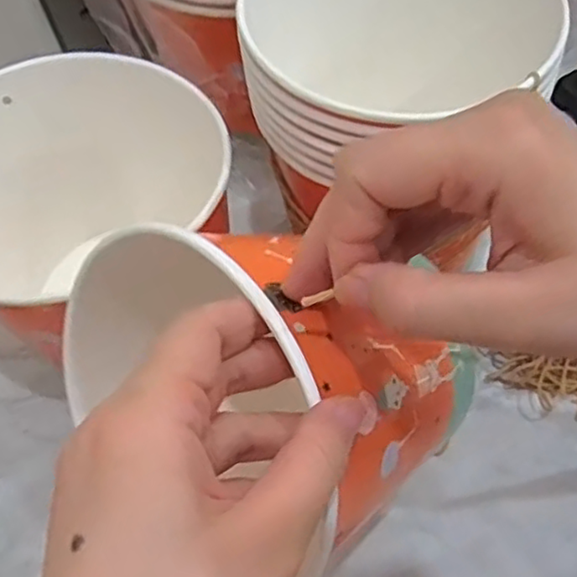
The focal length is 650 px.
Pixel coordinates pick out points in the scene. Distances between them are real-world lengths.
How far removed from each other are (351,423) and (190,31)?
30.9 centimetres

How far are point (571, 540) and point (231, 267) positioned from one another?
0.275m

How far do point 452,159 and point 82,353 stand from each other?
0.215 meters

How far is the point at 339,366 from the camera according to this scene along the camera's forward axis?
0.767 ft

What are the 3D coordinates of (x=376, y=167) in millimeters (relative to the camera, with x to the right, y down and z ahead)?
(26, -33, 185)

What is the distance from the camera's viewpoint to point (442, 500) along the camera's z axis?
0.374m

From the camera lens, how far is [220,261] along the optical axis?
0.233m

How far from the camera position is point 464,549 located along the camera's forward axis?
35.8 centimetres

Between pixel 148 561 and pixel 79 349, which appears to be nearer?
pixel 148 561

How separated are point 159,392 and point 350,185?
0.079m

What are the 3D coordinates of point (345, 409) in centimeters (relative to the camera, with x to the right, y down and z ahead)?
(1.9, 4.0, 20.7)

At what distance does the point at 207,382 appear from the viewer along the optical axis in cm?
19.2

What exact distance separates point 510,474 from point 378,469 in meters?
0.173

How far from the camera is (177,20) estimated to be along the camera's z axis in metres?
0.429

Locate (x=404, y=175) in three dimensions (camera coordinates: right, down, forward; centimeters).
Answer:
(3.3, -3.1, 18.2)

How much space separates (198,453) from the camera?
175 mm

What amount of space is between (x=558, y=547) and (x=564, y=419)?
0.082m

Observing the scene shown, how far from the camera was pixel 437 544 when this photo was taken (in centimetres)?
36.0

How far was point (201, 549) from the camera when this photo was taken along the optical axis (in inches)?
6.13
